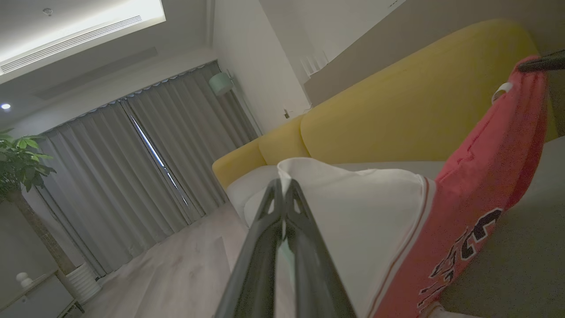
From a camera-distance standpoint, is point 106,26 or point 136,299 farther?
point 106,26

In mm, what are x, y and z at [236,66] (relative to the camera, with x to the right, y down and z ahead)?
(-592, -1333, 2798)

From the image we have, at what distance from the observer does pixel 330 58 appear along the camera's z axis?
1.70 metres

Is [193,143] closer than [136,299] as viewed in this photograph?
No

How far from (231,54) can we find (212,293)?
2658mm

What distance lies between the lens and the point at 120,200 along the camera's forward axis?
9.667ft

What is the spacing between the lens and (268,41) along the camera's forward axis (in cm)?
183.0

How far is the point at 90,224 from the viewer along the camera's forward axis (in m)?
2.81

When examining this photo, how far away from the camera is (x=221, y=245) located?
1.86m

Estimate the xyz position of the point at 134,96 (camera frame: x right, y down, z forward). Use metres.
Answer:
(-2.079, -1.022, 2.999)

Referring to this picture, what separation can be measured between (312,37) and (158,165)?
266.5cm

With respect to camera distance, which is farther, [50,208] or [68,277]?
[50,208]

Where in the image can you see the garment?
(485, 176)

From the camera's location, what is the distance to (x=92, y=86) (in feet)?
9.11

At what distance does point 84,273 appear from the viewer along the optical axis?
222.5cm

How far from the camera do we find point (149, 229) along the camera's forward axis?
10.052 ft

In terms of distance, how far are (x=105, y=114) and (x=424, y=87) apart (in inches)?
144.06

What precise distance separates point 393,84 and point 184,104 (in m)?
3.16
